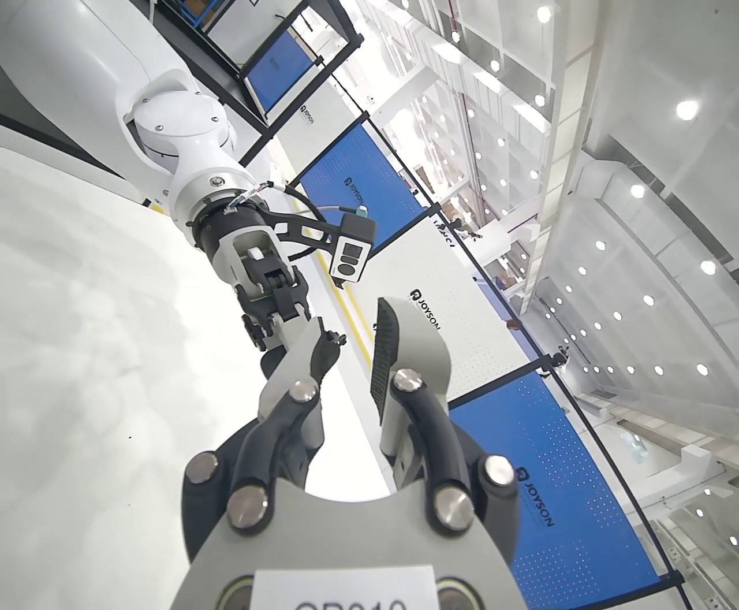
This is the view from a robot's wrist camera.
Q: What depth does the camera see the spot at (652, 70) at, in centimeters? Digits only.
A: 223
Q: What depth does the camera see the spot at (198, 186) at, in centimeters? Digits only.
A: 22
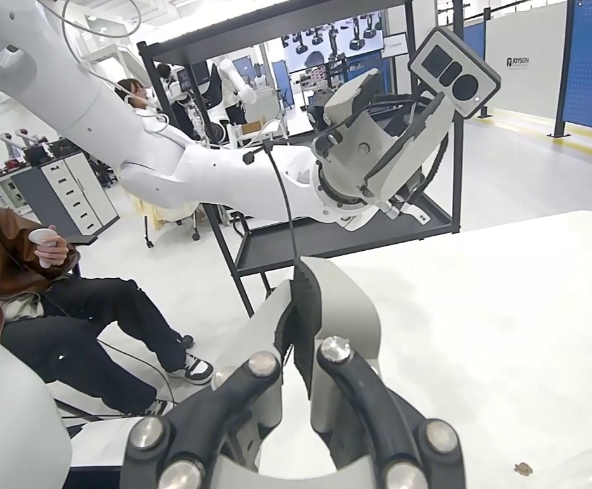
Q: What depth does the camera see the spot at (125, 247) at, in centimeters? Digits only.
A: 230
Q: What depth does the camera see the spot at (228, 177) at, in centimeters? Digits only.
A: 41
